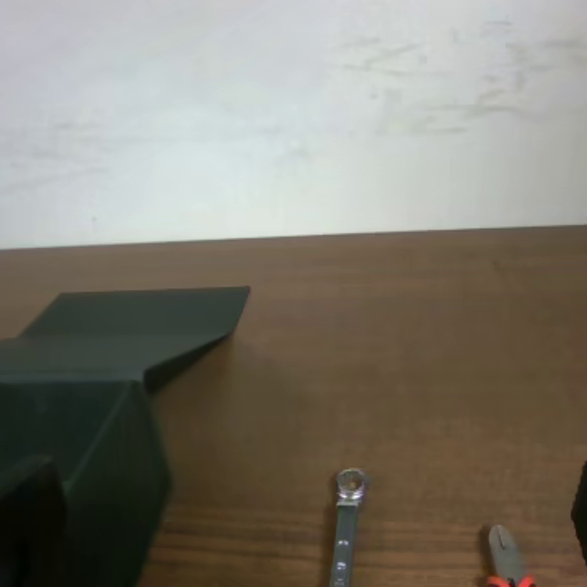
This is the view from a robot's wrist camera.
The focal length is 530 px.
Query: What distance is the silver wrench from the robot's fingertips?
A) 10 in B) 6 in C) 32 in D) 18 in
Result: A
